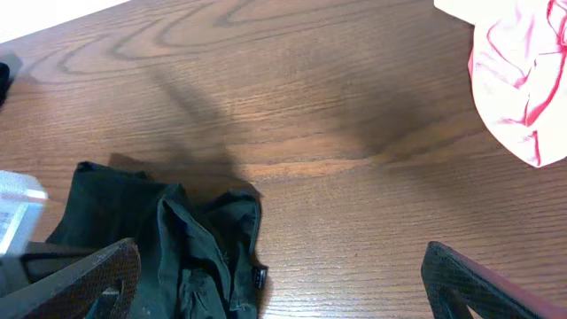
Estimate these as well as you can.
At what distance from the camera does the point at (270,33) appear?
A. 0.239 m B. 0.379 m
B. 0.379 m
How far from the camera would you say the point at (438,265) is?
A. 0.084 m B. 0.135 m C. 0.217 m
A. 0.084 m
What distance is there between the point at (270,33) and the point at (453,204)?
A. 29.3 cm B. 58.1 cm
A. 29.3 cm
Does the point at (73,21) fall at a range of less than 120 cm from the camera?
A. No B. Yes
B. Yes
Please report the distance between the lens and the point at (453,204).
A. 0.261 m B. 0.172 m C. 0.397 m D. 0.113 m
A. 0.261 m
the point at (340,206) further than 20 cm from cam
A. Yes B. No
A. Yes
